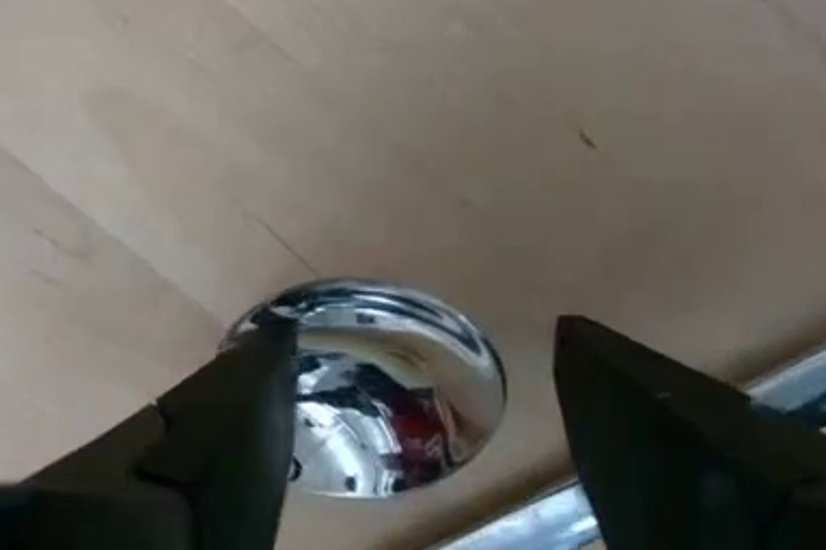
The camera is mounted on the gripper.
Could you estimate how far the metal spoon @ (372, 380) is from the fingertips of the gripper in meters? A rough figure will do. Format: JSON
Answer:
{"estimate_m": 0.01}
